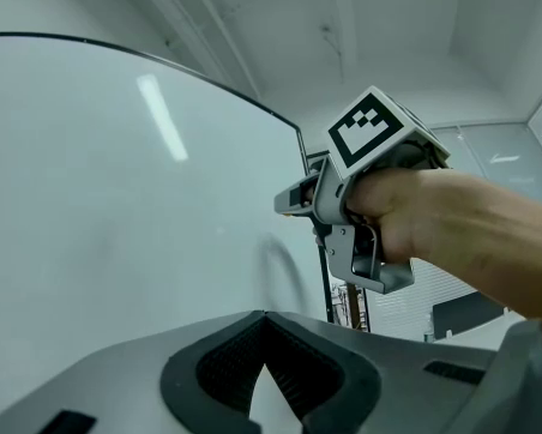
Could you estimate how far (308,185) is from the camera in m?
0.191

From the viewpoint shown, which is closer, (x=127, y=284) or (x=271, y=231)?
(x=127, y=284)

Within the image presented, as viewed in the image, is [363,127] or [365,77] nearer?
[363,127]

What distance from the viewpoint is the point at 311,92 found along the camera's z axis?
1.880 m

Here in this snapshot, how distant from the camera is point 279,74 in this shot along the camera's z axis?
6.328 ft

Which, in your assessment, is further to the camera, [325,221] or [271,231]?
[271,231]

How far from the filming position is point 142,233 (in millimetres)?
177

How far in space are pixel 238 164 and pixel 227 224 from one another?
111 mm

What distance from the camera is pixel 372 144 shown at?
117 millimetres

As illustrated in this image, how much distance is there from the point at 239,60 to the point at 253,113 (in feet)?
6.342

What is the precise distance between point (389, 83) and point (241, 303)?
2499 millimetres

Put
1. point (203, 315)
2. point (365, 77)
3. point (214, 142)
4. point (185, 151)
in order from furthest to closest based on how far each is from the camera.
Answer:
1. point (365, 77)
2. point (214, 142)
3. point (185, 151)
4. point (203, 315)

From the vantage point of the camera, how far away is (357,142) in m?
0.127

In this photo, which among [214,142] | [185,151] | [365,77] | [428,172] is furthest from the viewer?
[365,77]

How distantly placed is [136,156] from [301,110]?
81.19 inches

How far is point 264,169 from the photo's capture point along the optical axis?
13.38 inches

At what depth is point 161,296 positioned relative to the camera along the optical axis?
16.9 centimetres

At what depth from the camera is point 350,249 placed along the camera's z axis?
146mm

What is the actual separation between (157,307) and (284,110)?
2228 millimetres

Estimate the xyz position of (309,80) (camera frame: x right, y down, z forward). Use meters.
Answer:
(0.491, -1.678, 1.925)

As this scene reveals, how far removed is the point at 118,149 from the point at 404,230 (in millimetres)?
310

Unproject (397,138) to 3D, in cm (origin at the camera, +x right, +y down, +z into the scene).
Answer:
(8.4, -5.2, 10.2)

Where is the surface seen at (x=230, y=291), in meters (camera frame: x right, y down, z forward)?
(-0.053, 0.099, 0.225)
